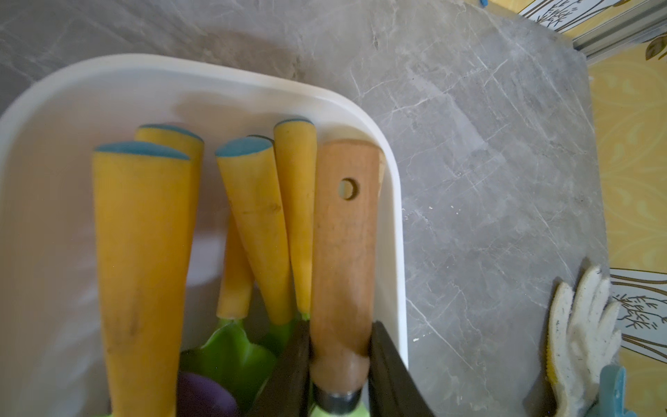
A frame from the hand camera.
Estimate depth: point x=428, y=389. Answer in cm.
about 21.1 cm
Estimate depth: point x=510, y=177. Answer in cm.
about 28.0 cm
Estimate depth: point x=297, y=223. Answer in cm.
about 12.6 cm
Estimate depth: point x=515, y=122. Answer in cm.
about 29.2 cm
